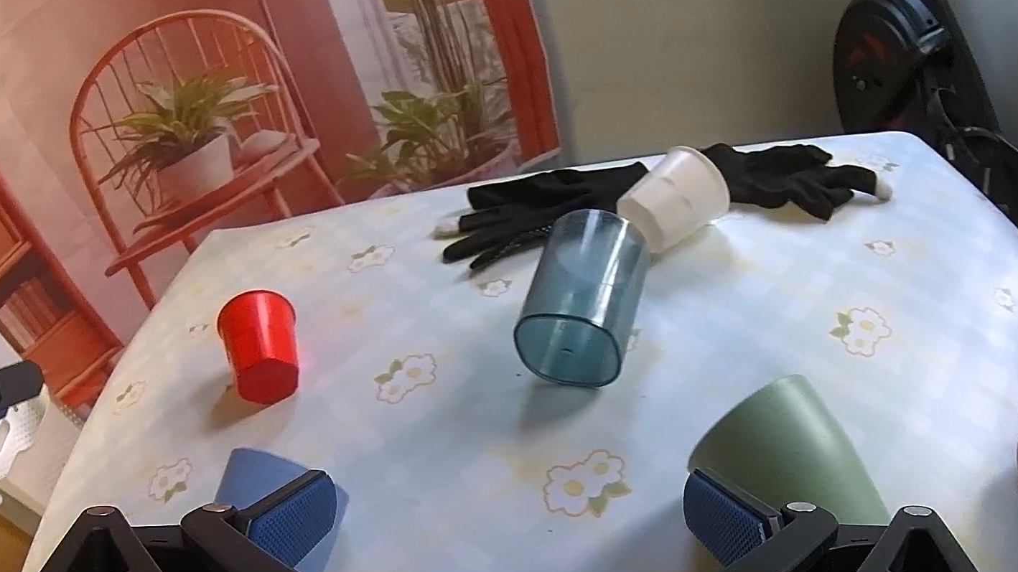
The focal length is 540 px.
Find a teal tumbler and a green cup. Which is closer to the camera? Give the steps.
Teal tumbler: at (572, 330), depth ≈ 28.7 cm
Green cup: at (780, 447), depth ≈ 19.3 cm
Compare the depths: 19.3 < 28.7
Answer: green cup
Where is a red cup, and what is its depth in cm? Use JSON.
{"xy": [257, 321], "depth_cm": 36.1}
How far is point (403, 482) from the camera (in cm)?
30.5
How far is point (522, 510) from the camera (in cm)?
27.6
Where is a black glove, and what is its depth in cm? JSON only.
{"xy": [772, 178], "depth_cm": 40.2}
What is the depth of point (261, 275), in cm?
51.0
